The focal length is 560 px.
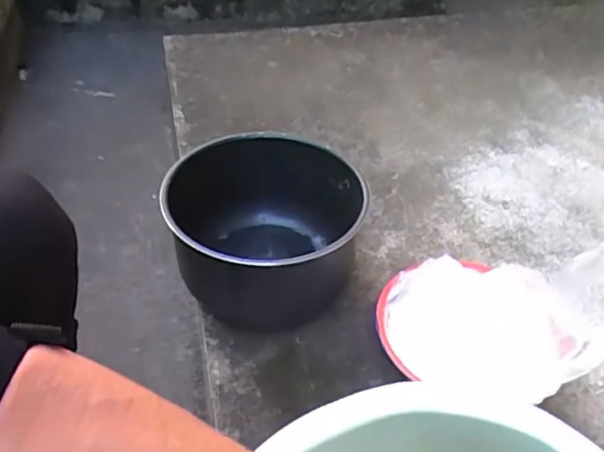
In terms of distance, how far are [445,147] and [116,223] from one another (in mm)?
605

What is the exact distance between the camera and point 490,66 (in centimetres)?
122.3

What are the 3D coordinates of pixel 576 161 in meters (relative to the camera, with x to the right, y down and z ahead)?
(0.463, -0.109, 0.974)

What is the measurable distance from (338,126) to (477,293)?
517mm

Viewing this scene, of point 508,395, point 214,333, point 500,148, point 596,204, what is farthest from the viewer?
point 500,148

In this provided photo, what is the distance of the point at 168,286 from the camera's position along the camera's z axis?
883mm

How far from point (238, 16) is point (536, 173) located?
1153 millimetres

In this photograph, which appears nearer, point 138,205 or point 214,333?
point 214,333

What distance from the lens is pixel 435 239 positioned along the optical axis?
2.662ft

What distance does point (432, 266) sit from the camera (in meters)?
0.601

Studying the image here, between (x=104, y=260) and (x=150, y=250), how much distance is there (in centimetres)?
7.9

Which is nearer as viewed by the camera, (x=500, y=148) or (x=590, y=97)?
(x=500, y=148)

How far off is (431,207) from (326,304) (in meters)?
0.262

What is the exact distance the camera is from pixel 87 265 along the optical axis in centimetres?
91.1

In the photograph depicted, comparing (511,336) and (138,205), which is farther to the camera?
(138,205)

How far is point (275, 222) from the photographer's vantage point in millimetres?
779

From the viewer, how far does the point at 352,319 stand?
2.230 feet

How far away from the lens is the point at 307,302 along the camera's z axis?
67.7 cm

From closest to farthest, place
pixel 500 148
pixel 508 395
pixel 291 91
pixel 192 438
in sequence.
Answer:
pixel 192 438, pixel 508 395, pixel 500 148, pixel 291 91

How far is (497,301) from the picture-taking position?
0.572 meters

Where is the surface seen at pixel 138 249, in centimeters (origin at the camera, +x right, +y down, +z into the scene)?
(-28.3, 4.0, 94.3)

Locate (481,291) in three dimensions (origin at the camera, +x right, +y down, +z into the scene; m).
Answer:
(0.184, 0.067, 0.585)

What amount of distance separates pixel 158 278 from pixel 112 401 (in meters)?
0.680
